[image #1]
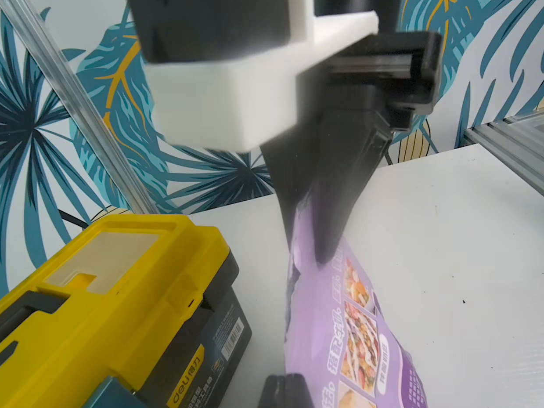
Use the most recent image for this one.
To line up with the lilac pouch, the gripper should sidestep right.
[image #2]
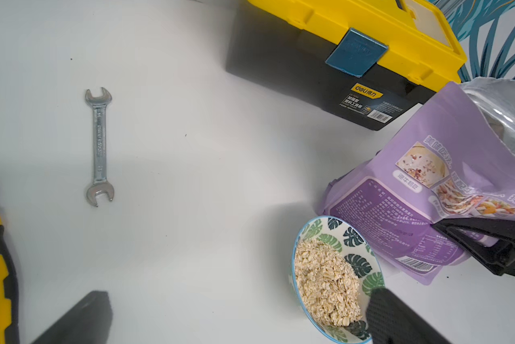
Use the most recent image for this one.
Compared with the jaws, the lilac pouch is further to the right in the image.
